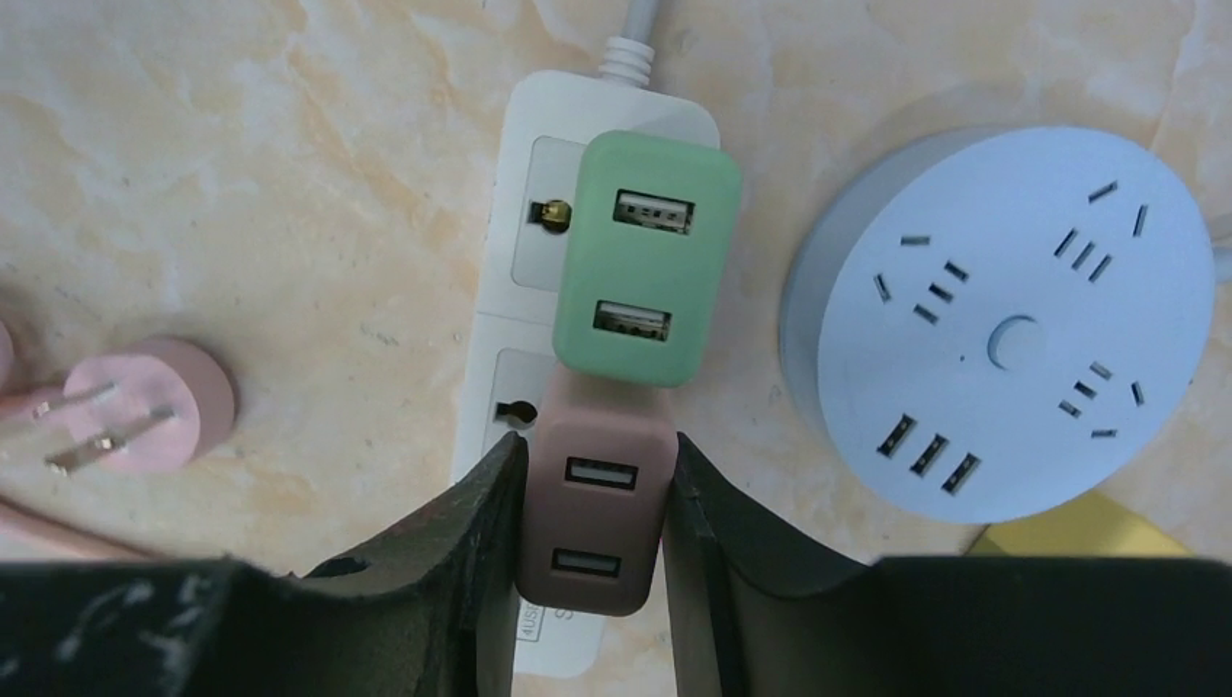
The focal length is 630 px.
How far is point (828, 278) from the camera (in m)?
0.158
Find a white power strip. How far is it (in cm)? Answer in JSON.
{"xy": [539, 190], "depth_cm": 14.4}
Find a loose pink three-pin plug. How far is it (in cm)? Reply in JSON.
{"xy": [147, 414], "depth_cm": 16.3}
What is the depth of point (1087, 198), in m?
0.153
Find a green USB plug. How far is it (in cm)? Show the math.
Pixel: (647, 262)
Opposite edges: (620, 380), (668, 139)
Apparent span = √((668 − 620)² + (380 − 139)²) = 246 px
Physical span ≈ 4.1 cm
Depth = focal length × physical span / apparent span = 630 × 4.1 / 246 = 10.5 cm
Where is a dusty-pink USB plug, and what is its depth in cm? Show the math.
Pixel: (596, 508)
Opposite edges: (527, 479), (662, 507)
Apparent span = √((662 − 527)² + (507 − 479)²) = 138 px
Physical span ≈ 2.5 cm
Depth = focal length × physical span / apparent span = 630 × 2.5 / 138 = 11.4 cm
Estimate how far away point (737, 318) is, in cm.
18.6
